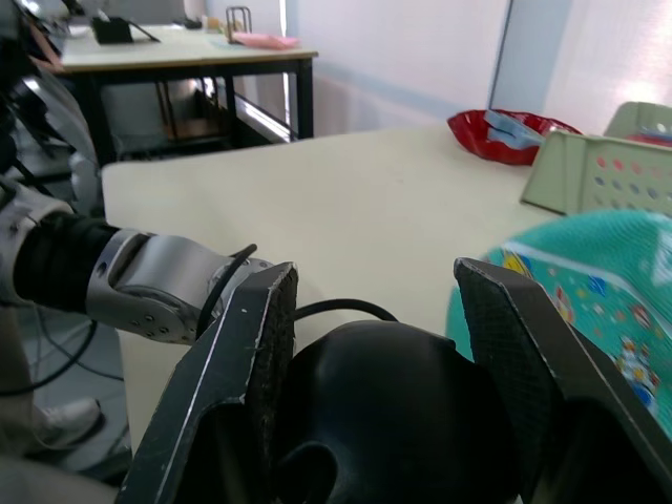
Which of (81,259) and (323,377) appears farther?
(81,259)

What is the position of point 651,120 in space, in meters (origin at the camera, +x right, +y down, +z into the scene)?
(0.471, -0.192, 0.603)

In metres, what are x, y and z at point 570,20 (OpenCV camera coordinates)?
(0.453, -0.440, 0.779)

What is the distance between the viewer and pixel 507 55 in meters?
0.909

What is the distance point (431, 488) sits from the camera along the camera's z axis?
0.061 m

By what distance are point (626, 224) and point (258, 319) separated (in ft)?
0.692

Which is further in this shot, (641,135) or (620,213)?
(641,135)

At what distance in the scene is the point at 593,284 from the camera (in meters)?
0.216

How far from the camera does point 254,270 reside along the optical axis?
26.8cm

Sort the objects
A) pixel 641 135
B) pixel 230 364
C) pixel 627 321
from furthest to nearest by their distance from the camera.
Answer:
pixel 641 135 > pixel 627 321 > pixel 230 364

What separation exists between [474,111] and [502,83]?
20.2 cm

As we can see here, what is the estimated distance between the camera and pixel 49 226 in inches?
10.09

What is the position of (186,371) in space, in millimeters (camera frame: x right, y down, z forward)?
(-23, 19, 62)

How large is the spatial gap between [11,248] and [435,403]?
0.907 ft

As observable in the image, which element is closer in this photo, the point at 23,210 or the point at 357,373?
the point at 357,373

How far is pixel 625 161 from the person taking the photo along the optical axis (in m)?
0.449

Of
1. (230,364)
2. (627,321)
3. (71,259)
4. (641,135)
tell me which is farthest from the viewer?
(641,135)

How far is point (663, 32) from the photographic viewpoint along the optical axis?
0.655 meters

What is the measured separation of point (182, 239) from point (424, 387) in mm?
226

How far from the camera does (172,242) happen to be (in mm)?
262

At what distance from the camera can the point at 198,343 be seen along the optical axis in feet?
0.218

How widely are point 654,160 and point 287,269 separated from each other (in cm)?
49.3

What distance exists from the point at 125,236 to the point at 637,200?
51.1cm
